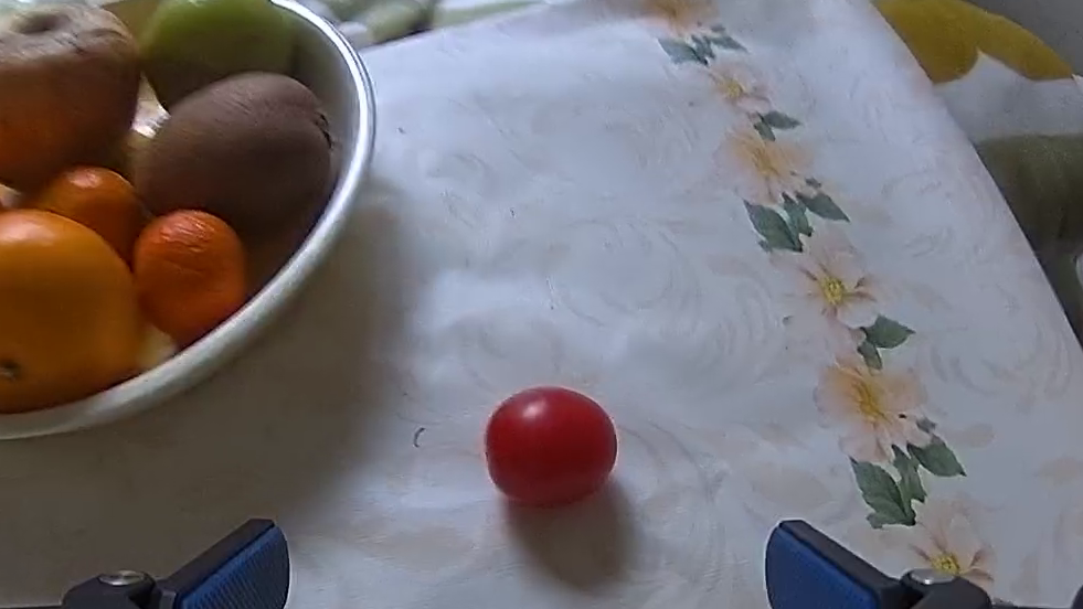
The cream oval bowl — depth (cm)? A rough figure will do. Just the number. 26
The small red tomato at pixel (x=550, y=441) or the green apple at pixel (x=219, y=29), which one's closer? small red tomato
is the small red tomato at pixel (x=550, y=441) thinner than 1.6 centimeters across
Return a boolean. False
Let me check the distance from the small red tomato at pixel (x=550, y=441) to the kiwi at pixel (x=243, y=153). Use cm. A rough figure will do. Just the number. 12
